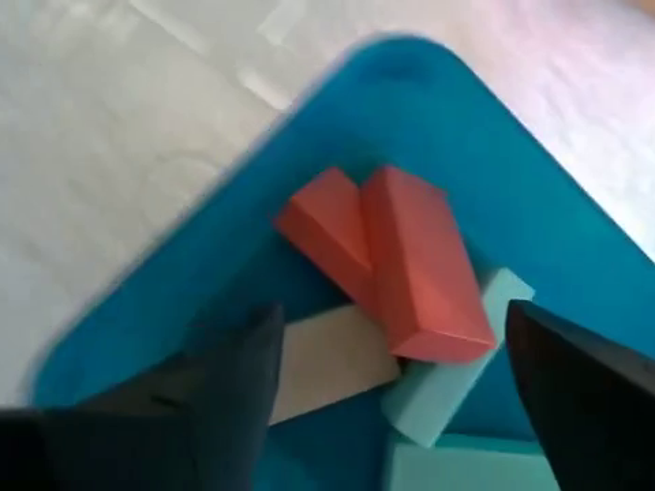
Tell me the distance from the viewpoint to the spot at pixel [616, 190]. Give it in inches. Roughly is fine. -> around 7 inches
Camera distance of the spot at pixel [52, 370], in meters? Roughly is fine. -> around 0.10 meters
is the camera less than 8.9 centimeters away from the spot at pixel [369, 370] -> no
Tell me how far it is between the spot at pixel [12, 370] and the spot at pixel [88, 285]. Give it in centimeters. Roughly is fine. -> around 4 centimeters
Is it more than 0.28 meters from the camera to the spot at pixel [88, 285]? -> no
